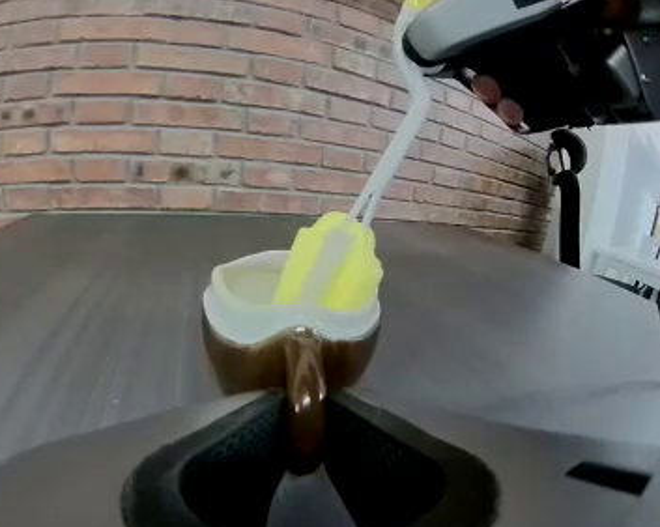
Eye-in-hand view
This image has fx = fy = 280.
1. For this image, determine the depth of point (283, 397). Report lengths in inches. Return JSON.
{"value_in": 3.9}
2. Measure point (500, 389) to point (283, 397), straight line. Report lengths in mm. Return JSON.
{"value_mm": 167}
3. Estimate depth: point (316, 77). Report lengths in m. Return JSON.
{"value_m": 0.573}
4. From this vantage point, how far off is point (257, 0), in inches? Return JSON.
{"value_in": 17.9}
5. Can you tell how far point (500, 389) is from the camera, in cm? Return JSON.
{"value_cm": 18.1}
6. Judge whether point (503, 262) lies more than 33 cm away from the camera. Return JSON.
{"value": true}
